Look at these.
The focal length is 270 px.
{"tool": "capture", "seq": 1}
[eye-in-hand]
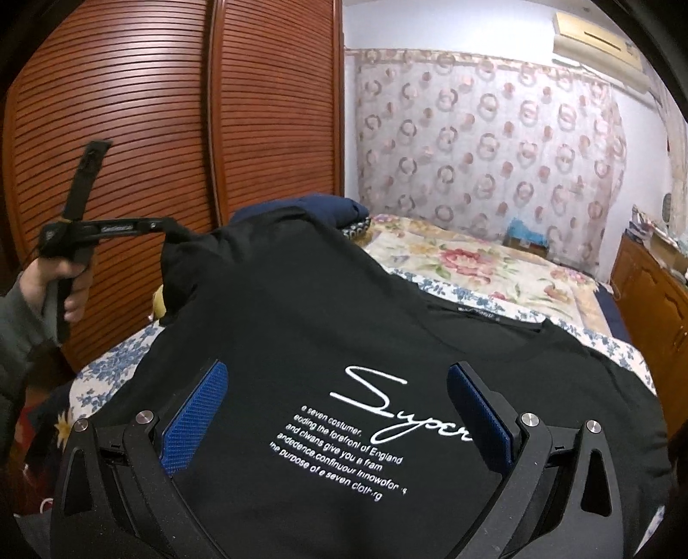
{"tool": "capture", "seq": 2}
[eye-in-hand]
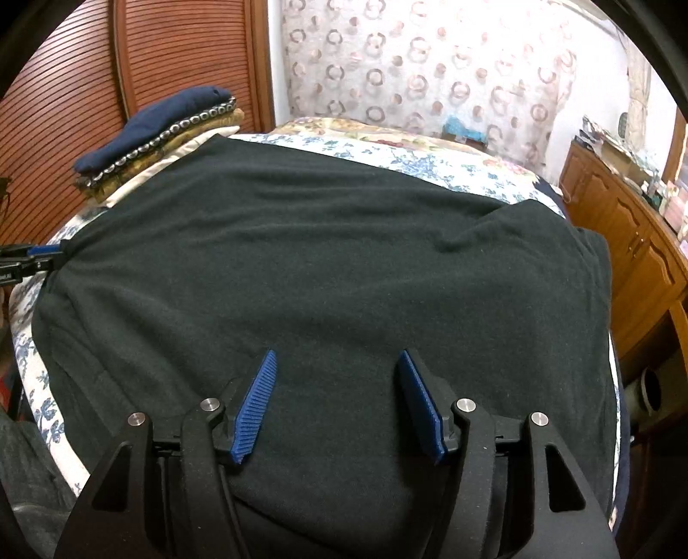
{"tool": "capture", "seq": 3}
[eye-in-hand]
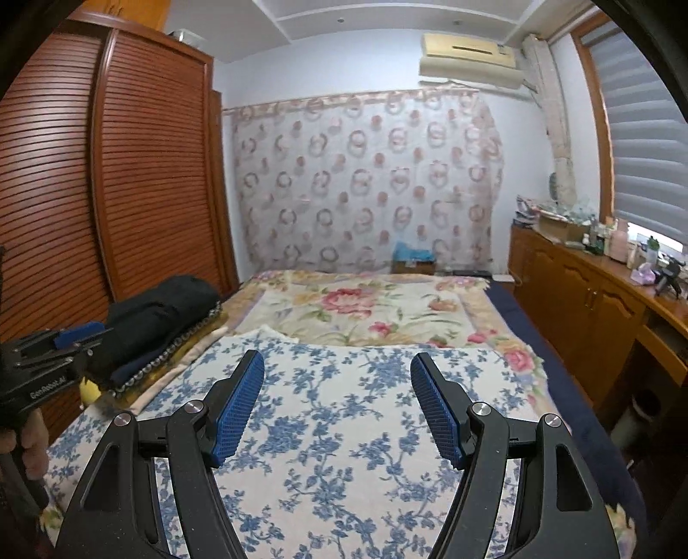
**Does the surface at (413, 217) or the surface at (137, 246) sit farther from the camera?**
surface at (413, 217)

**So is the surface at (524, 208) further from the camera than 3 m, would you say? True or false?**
False.

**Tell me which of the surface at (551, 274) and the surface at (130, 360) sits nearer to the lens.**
surface at (130, 360)

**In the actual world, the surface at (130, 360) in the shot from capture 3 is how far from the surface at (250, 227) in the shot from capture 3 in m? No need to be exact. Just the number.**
2.13

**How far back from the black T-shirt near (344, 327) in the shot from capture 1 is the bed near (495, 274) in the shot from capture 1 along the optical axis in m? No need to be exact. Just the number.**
0.69

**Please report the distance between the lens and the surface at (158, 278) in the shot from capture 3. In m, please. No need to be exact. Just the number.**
0.91

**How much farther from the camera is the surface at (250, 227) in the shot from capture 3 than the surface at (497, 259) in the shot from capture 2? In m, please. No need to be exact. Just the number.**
2.12

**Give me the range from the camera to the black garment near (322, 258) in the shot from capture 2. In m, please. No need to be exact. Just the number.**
0.17

